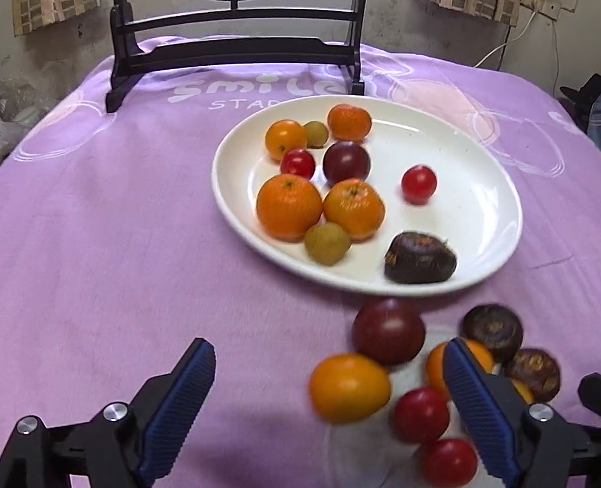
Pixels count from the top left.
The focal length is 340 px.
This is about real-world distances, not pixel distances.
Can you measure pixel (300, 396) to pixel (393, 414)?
2.1 in.
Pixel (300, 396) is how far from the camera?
6.8 in.
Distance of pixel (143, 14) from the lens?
32.7 in.
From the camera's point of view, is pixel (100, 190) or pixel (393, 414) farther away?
Pixel (100, 190).
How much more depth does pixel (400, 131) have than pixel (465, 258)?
4.2 in.
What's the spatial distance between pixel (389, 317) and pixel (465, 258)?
4.0 in.
